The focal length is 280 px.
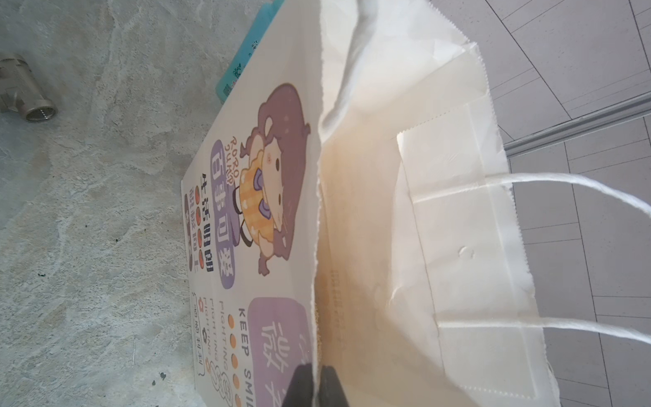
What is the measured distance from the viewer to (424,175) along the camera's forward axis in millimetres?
206

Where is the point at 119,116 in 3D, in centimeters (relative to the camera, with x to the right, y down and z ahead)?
(-21.4, -8.4, 28.0)

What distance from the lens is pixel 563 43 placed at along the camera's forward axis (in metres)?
0.55

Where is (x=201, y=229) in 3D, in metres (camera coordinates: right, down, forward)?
(-0.107, 0.021, 0.232)

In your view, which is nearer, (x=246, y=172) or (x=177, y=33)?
(x=246, y=172)

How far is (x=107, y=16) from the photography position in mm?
293

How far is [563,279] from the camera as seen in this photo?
2.349ft

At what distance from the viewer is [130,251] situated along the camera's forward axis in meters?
0.26

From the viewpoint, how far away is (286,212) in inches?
4.18

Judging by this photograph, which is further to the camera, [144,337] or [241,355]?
[144,337]

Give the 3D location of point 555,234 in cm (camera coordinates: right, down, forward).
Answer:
(60.5, 7.9, 75.6)

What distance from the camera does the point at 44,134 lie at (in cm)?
24.0

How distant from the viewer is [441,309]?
0.20 metres

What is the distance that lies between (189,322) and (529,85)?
0.79 meters

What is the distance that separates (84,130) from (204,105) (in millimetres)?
125

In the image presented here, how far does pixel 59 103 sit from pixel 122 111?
0.159 ft

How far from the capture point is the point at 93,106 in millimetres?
267

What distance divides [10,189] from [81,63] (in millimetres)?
130

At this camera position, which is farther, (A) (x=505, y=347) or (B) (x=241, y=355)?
(A) (x=505, y=347)

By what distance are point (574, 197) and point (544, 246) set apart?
137mm

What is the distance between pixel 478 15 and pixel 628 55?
307mm

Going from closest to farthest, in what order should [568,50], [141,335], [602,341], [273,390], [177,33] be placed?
[273,390] < [141,335] < [177,33] < [568,50] < [602,341]

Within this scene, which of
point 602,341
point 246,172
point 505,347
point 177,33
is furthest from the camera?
point 602,341
